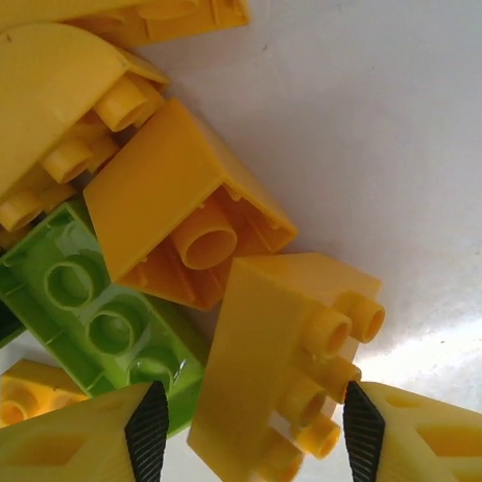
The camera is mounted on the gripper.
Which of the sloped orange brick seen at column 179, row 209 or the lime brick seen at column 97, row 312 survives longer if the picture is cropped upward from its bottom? The sloped orange brick
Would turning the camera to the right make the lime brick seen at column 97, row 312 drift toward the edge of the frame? Yes
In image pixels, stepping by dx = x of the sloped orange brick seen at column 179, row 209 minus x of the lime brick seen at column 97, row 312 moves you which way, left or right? Right
